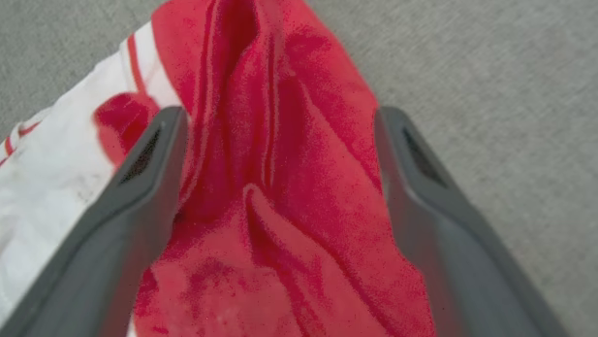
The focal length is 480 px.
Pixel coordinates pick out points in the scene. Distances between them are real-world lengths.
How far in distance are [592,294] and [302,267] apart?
0.093 m

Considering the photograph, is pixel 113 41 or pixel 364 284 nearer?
pixel 364 284

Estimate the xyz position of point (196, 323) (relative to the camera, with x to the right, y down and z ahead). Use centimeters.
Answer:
(-2.8, 4.2, 13.5)

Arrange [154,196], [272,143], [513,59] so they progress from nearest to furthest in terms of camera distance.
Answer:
[154,196]
[272,143]
[513,59]

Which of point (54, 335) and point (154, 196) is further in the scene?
point (154, 196)

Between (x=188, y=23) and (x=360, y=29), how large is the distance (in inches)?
2.86

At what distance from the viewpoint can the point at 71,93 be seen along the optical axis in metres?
0.168

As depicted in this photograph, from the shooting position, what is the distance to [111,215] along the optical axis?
0.079 m

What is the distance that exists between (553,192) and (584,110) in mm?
33

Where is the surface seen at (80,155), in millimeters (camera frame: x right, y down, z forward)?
(-78, -4, 166)

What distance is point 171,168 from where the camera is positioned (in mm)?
94

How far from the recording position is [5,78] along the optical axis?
8.35 inches

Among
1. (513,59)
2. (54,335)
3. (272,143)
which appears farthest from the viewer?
(513,59)

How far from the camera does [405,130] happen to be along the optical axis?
9.9 cm

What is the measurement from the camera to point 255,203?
0.472ft

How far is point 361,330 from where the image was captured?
14.0cm

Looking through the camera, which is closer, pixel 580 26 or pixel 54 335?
pixel 54 335

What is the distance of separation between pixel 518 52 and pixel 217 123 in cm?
11.8

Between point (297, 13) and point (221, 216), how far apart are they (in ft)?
0.259

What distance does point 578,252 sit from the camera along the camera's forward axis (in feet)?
0.532

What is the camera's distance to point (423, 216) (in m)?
0.084

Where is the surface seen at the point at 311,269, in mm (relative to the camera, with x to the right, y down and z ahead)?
(3, 28, 143)

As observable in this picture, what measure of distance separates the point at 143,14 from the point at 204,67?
86 mm
